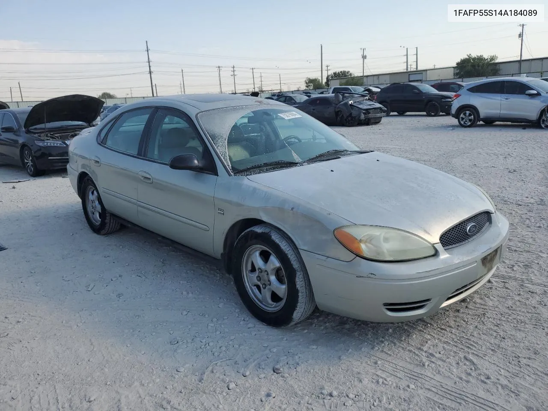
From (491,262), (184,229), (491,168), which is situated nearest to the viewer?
(491,262)

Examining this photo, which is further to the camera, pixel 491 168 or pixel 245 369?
pixel 491 168

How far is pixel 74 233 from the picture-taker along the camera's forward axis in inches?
219

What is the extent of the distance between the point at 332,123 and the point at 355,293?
16.8m

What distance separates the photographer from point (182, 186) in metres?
3.79

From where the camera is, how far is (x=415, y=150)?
34.3ft

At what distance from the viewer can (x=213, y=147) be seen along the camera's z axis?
368 centimetres

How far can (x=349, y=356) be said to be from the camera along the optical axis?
2.87 metres

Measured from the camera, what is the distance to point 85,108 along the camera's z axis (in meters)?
9.42

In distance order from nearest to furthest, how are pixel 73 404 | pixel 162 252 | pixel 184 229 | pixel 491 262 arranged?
pixel 73 404
pixel 491 262
pixel 184 229
pixel 162 252

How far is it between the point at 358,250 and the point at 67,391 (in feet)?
6.26

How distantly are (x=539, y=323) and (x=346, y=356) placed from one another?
138 cm

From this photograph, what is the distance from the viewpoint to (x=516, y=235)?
15.4 ft

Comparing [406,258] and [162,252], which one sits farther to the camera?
[162,252]

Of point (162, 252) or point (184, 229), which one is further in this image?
point (162, 252)

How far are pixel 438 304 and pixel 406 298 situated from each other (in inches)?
11.2

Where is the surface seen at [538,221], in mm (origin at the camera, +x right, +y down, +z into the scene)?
(2972, 180, 5059)

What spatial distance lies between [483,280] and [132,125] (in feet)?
11.9

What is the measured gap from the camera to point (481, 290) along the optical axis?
142 inches

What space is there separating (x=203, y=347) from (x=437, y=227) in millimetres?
1725

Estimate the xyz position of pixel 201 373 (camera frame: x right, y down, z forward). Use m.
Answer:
(-0.44, 1.03, 2.76)

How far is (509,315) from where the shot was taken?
321cm

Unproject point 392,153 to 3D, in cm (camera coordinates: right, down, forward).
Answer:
(271, -119, 1033)
